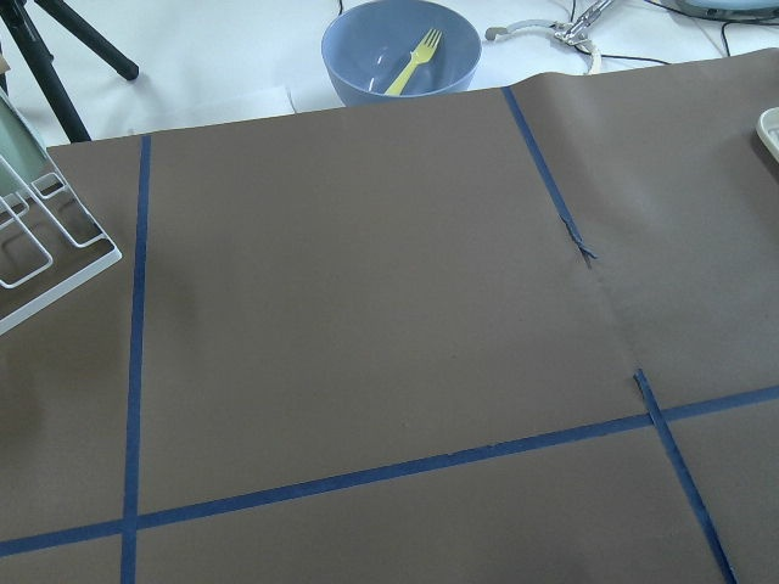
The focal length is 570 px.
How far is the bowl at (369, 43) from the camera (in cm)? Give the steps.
True size ≈ 19.5 cm
Edges: (322, 58), (479, 37)
Size in the image = √((479 − 322)² + (58 − 37)²) = 158 px
Distance from the camera = focal length × true size ÷ size in the image = 570 × 19.5 ÷ 158 = 70.3 cm
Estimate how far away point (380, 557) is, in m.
0.389
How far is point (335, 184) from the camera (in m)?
0.564
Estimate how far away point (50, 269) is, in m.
0.504
